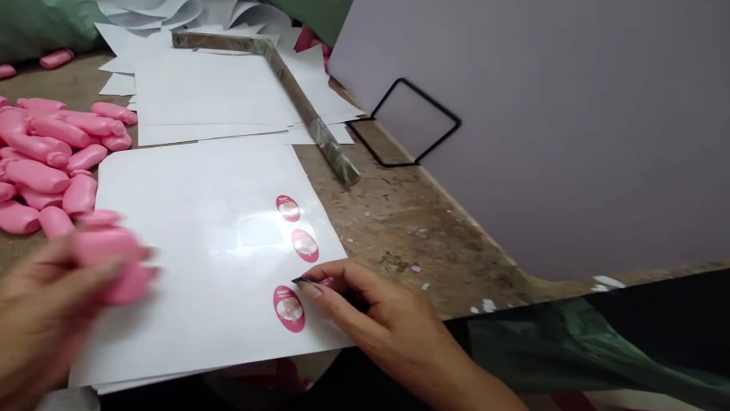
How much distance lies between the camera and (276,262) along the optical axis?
0.240 metres

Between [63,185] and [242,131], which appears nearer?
[63,185]

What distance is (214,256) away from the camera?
214mm

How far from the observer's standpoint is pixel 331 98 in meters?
0.527

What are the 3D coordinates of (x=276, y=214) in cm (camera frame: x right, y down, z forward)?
(-8.7, 1.2, 27.7)

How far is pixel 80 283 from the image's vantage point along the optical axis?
8.1 cm

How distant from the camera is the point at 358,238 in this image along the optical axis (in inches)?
12.81

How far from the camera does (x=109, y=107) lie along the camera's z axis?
285 mm

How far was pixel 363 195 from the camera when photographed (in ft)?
1.237

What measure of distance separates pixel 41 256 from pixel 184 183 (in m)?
0.194

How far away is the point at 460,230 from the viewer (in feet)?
1.303

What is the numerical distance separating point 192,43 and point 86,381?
2.493 ft

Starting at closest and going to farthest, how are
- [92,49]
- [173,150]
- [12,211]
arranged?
[12,211], [173,150], [92,49]

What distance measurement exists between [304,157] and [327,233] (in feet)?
0.551

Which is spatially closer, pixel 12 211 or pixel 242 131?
pixel 12 211

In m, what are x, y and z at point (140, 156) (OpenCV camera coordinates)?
(-0.281, -0.096, 0.260)

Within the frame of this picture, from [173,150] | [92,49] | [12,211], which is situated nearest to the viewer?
[12,211]

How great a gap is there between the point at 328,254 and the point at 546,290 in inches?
8.87

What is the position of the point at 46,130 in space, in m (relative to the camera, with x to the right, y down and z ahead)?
(-0.375, -0.138, 0.183)

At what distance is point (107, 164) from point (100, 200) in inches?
3.35

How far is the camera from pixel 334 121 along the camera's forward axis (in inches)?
18.75

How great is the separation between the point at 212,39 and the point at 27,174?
0.558 metres
